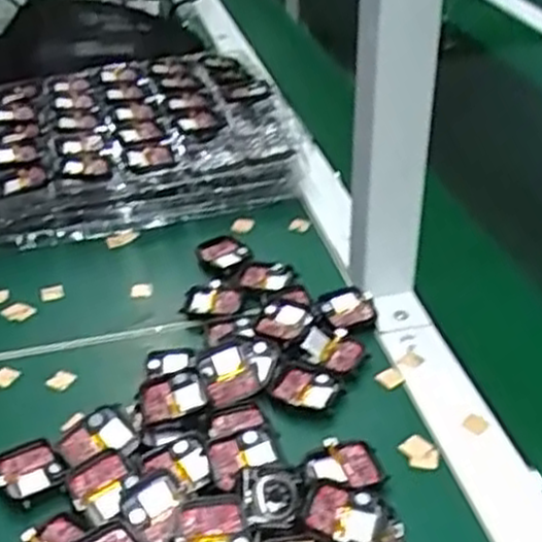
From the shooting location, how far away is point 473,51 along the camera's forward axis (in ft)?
4.759

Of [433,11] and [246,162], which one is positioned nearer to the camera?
[433,11]

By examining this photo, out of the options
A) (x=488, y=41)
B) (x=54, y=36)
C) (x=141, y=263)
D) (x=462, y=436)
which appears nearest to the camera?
(x=462, y=436)

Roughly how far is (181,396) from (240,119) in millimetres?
335

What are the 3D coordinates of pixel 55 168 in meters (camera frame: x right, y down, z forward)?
(-0.188, -0.089, 0.698)

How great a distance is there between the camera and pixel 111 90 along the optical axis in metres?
0.810

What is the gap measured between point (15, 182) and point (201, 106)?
0.656 feet

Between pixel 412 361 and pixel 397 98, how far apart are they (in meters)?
0.178

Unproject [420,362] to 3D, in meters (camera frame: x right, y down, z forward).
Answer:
(0.103, 0.063, 0.550)

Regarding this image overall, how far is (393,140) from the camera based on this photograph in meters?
0.550

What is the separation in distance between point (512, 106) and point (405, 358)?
101.0 cm

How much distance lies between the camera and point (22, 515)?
0.451m

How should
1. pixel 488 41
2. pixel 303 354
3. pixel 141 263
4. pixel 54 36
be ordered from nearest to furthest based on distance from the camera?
1. pixel 303 354
2. pixel 141 263
3. pixel 54 36
4. pixel 488 41

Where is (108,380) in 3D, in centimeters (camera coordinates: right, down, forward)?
(-11.0, 7.4, 54.0)

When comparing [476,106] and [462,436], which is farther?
[476,106]

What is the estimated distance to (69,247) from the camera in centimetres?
69.1

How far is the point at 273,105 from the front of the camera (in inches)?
30.48

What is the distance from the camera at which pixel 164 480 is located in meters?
0.450

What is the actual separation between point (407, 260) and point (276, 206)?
6.62 inches

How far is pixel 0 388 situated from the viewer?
0.548 metres

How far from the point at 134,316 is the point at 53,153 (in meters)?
0.206

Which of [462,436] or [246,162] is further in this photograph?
[246,162]

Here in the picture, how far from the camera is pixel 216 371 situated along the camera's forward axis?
525 millimetres
